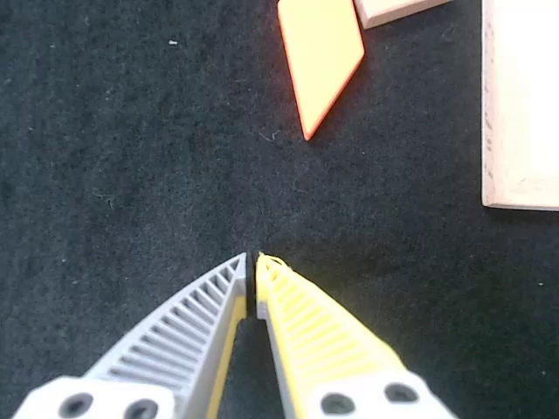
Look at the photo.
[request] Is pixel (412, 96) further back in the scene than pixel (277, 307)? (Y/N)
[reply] Y.
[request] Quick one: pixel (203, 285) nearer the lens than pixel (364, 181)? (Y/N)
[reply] Y.
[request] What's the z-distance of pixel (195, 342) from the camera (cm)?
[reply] About 8.9 cm.
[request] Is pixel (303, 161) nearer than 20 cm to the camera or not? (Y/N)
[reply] Y.
